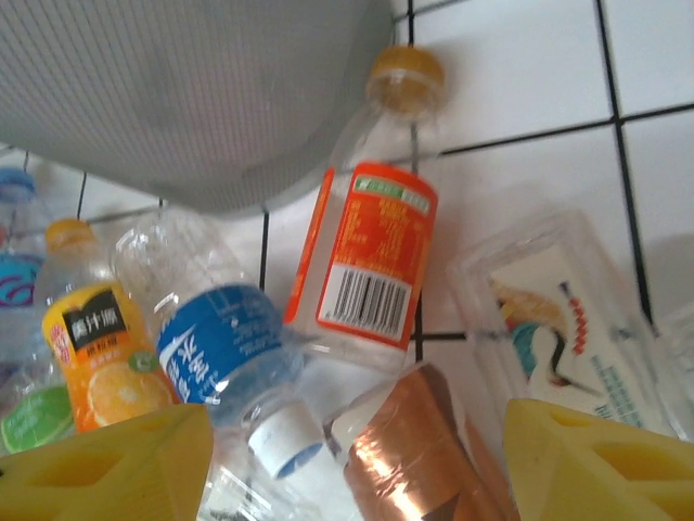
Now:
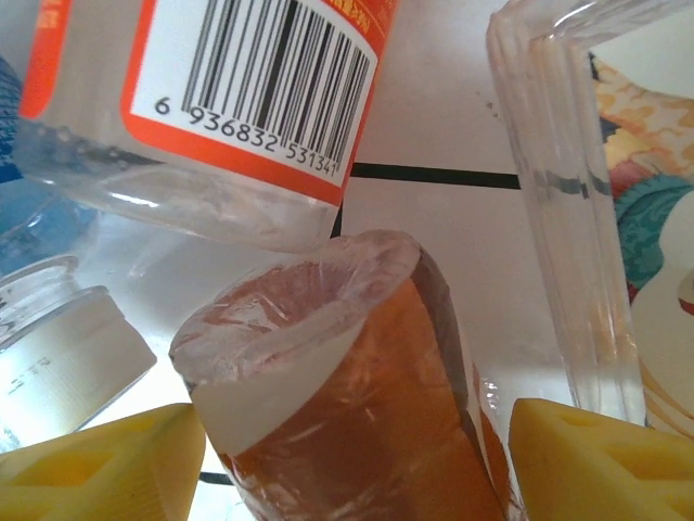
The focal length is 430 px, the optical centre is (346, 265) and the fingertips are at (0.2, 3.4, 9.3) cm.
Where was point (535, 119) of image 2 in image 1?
[470, 306]
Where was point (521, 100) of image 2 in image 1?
[463, 297]
